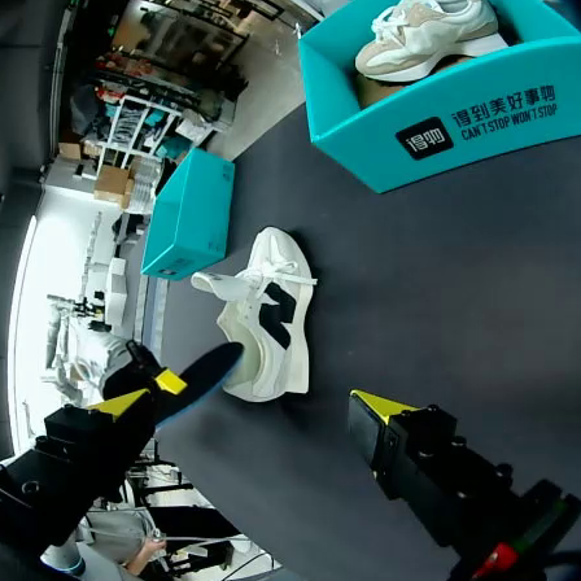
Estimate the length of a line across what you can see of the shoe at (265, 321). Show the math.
Actual size ≈ 20.9 cm
Opposite edges: (248, 263), (286, 391)
Size in pixels = √((286 − 248)² + (391 − 263)²) = 134 px
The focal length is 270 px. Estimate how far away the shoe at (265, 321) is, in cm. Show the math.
Distance from the camera = focal length × actual size / size in pixels = 270 × 20.9 / 134 = 42.1 cm
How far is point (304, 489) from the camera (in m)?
0.351
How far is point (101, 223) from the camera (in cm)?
427.2
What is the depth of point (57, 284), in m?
3.806
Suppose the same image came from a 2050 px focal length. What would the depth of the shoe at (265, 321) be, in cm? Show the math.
Distance from the camera = focal length × actual size / size in pixels = 2050 × 20.9 / 134 = 319.7 cm
